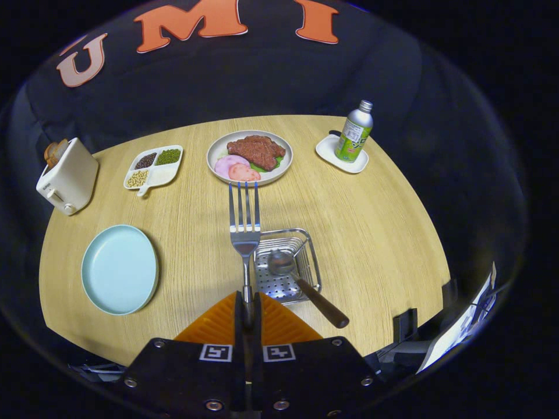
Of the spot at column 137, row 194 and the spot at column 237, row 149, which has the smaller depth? spot at column 137, row 194
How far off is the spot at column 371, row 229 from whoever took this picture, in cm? 37.1
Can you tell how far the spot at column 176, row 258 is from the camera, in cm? 30.5
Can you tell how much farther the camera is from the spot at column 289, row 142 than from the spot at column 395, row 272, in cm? 20.2
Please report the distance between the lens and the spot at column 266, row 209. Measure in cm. 38.1
